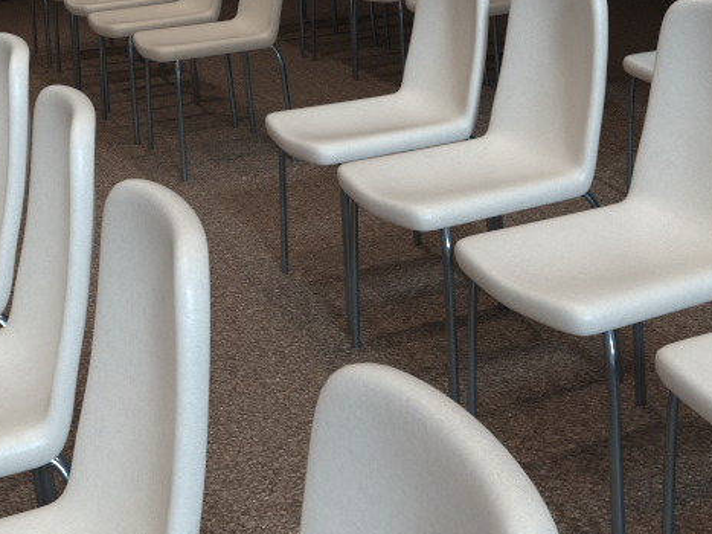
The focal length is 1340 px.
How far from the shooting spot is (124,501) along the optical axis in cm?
166

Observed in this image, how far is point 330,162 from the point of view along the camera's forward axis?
3297 millimetres

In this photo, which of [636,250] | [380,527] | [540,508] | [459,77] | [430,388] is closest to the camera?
[540,508]

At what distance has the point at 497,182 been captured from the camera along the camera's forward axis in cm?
295

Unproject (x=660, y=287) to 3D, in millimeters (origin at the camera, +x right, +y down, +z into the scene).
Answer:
(516, 34, 2288)

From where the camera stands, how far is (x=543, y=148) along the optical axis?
3.10 m

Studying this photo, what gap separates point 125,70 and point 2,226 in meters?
4.41

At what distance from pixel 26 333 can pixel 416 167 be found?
1.13 metres

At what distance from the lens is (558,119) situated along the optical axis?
307 cm

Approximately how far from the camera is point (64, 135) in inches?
83.0

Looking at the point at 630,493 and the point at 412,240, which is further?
the point at 412,240

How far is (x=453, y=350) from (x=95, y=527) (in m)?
1.26

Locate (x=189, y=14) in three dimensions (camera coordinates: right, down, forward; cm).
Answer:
(-69, -103, 546)

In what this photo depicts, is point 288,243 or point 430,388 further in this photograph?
point 288,243

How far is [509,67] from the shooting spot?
126 inches

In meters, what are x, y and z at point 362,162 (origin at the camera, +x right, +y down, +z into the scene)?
(0.01, -0.24, 3.13)

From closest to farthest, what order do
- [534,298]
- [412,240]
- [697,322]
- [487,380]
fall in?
[534,298], [487,380], [697,322], [412,240]

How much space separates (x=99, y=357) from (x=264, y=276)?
2.14 meters

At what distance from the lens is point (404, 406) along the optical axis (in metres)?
1.00

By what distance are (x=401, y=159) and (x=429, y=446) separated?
2201 mm

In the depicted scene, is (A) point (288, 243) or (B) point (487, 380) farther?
(A) point (288, 243)

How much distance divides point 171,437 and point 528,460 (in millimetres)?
1351

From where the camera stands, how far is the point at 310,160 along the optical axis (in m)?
3.34
